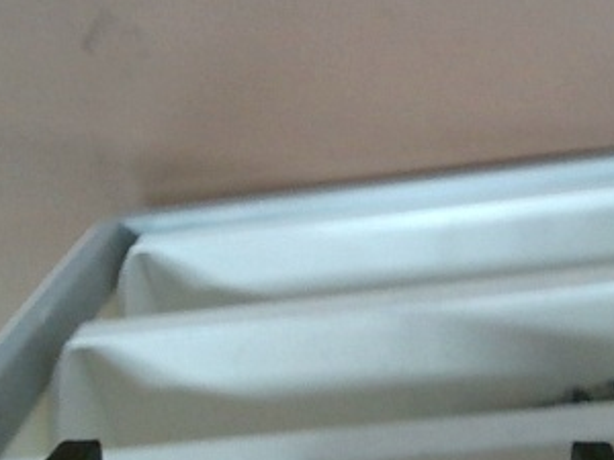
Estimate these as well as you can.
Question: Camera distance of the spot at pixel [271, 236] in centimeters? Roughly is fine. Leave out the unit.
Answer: 32

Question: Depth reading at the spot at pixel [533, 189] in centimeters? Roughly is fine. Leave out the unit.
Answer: 30

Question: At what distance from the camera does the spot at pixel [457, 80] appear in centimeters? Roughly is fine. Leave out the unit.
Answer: 31

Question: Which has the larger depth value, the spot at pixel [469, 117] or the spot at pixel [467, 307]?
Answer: spot at pixel [469, 117]

